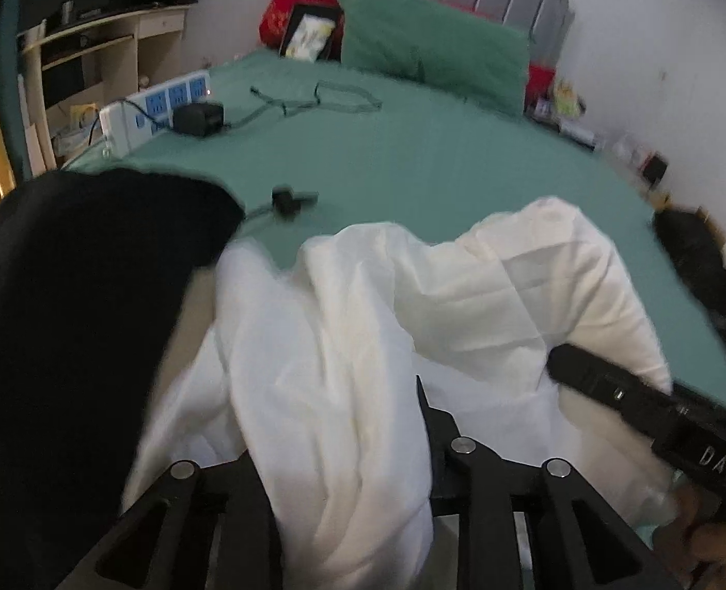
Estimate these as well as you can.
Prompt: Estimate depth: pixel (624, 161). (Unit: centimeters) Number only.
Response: 149

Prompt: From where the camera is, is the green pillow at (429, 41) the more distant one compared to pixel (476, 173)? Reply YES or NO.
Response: YES.

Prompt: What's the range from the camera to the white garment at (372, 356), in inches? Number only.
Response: 3

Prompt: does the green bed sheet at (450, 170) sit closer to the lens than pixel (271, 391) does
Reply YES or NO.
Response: NO.

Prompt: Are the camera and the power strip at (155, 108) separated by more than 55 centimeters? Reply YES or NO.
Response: NO.

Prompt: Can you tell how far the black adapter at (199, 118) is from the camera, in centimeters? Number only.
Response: 32

